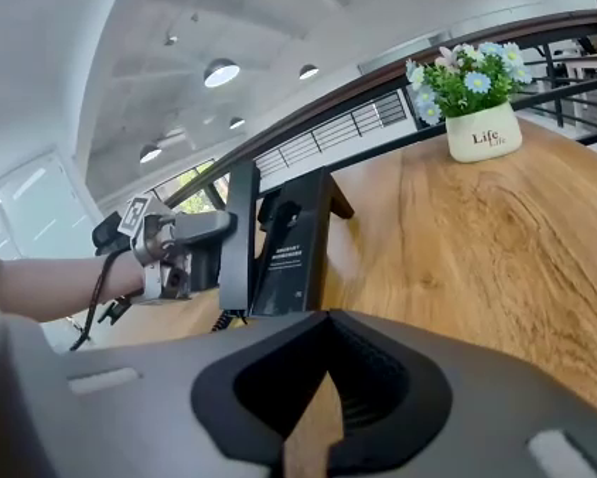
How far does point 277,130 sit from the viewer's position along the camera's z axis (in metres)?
0.741

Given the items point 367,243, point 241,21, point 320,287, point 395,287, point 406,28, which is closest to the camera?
point 395,287

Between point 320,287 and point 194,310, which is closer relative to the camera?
point 320,287

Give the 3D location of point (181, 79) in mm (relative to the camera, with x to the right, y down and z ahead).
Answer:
(-2550, -3159, 3502)

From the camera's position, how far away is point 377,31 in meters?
3.316

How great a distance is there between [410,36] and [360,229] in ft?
19.714

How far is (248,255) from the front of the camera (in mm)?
242

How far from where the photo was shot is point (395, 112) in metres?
4.129

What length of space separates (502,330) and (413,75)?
1.098 ft

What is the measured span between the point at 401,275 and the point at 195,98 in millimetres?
5806

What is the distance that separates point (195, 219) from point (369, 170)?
1.351ft

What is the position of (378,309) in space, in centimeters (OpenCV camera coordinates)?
(6.9, 6.4, 18.1)

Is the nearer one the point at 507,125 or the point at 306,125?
the point at 507,125

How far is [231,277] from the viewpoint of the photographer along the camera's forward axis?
248 millimetres

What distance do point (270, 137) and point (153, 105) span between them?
191.83 inches

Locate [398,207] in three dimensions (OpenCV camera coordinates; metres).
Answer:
(0.147, -0.045, 0.291)

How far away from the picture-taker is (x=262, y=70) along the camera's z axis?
14.368 ft

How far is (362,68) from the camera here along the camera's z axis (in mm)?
4262

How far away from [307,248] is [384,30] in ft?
19.388

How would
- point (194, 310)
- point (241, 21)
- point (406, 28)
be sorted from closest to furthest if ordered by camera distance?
1. point (194, 310)
2. point (241, 21)
3. point (406, 28)

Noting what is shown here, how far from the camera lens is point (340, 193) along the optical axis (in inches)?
12.09

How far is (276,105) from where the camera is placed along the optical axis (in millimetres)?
5311

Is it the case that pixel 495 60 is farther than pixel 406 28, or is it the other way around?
pixel 406 28
